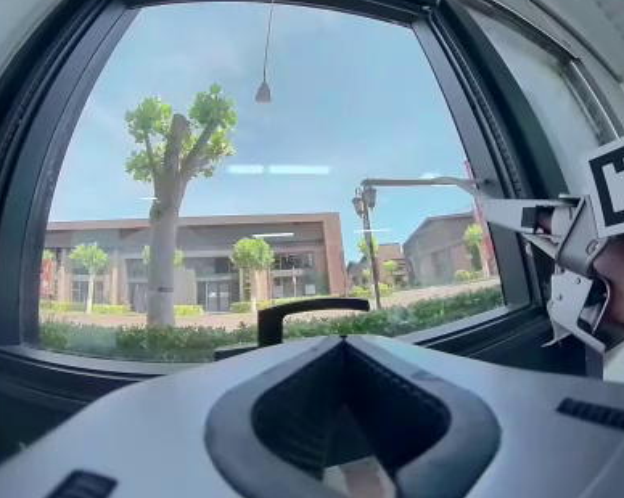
the surface at (246, 187) depth (from camera)	35.0 cm.
true distance the surface at (322, 188) to the surface at (246, 187)	11.3 cm.
Euclidean the surface at (312, 177)–the surface at (348, 235)	10.6 cm.
the surface at (166, 45) camera distance	37.5 cm.
the surface at (410, 269) camera distance	35.7 cm.
viewer distance to the surface at (312, 177)	36.6 cm.
